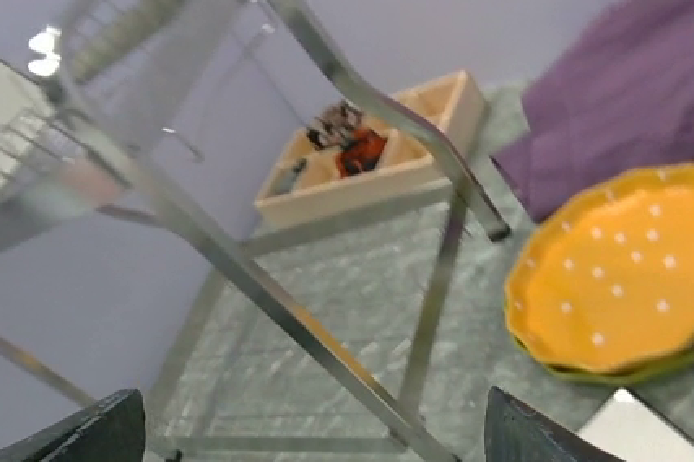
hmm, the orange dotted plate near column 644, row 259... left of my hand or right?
From what I can see, right.
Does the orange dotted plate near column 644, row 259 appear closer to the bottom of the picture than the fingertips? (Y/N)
N.
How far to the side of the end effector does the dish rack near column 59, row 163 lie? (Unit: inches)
5.6 in left.
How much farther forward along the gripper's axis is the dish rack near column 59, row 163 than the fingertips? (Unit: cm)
Approximately 19.6 cm.
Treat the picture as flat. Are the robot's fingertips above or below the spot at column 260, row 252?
In the picture, the robot's fingertips are below the spot at column 260, row 252.
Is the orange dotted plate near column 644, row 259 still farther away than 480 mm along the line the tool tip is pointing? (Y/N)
N
